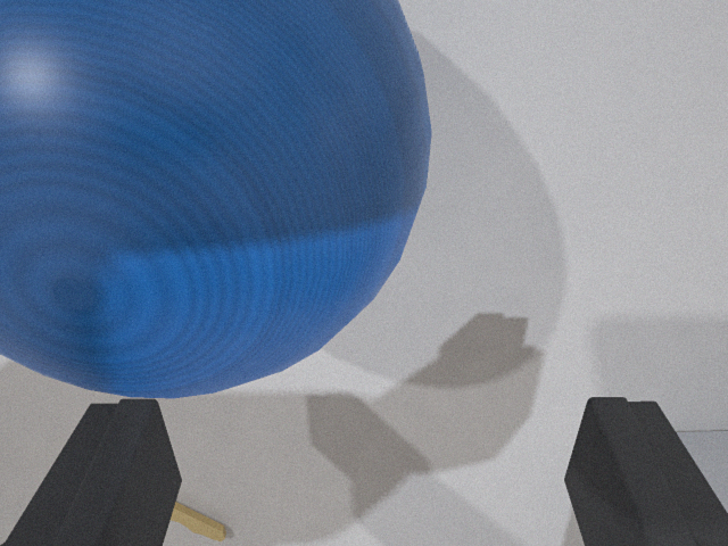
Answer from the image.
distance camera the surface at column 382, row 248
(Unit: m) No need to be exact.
Approx. 0.06m.

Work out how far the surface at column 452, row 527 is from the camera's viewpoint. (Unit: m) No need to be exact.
Approx. 0.19m.

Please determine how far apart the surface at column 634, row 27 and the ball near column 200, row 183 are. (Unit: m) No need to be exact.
Approx. 0.09m.

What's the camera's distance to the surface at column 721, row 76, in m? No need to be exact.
Approx. 0.11m.

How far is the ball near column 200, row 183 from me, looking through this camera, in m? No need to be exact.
Approx. 0.05m.

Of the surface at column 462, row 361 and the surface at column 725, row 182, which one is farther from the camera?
The surface at column 462, row 361.

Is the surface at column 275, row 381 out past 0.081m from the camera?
Yes.

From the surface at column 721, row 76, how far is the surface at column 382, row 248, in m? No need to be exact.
Approx. 0.08m.

